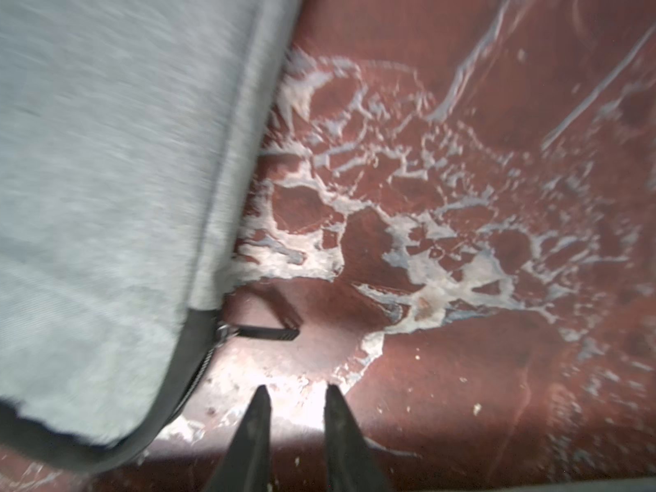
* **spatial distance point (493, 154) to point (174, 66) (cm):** 12.1
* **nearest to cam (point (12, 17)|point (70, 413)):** point (12, 17)
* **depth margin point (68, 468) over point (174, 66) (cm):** 2.1
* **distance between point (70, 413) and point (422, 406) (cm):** 15.4
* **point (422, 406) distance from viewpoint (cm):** 13.0
